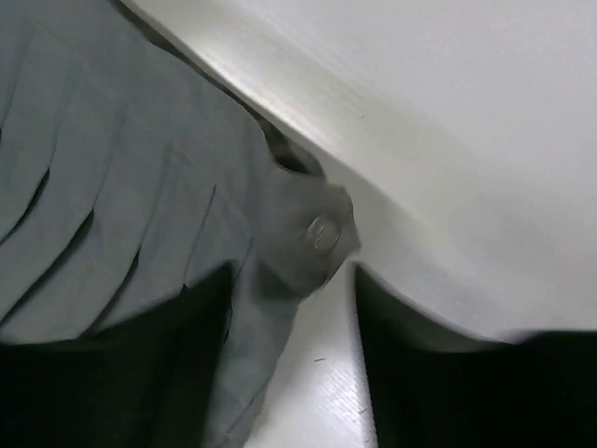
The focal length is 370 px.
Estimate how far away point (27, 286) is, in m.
0.283
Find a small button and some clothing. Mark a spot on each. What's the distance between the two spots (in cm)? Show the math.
Small button: at (322, 232), depth ≈ 22.6 cm
Clothing: at (142, 181), depth ≈ 25.5 cm
Offset across the image ≈ 12.9 cm
Depth offset = 25.5 - 22.6 = 2.9 cm
Distance = sqrt(offset across the image^2 + depth offset^2) = sqrt(12.9^2 + 2.9^2) = 13.2 cm
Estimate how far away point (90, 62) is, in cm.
25.4
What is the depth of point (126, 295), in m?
0.267
